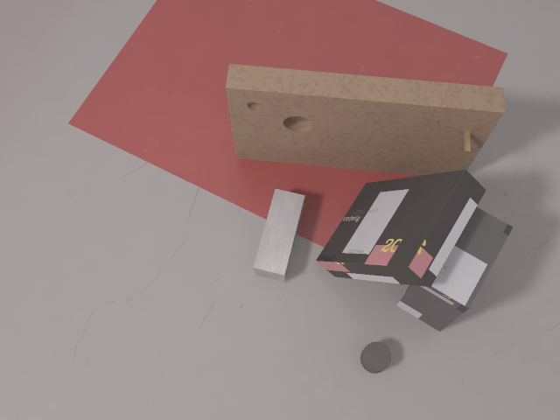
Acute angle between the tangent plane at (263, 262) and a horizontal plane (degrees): 0
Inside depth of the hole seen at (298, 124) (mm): 9
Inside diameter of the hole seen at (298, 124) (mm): 24
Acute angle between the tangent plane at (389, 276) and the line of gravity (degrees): 0
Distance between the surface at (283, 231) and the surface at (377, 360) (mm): 125
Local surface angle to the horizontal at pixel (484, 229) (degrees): 0
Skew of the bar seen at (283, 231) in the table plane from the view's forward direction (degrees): 15
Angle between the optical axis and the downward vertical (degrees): 21
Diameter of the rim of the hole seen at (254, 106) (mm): 11
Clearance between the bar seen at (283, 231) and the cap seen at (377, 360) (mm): 83
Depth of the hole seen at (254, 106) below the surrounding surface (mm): 4
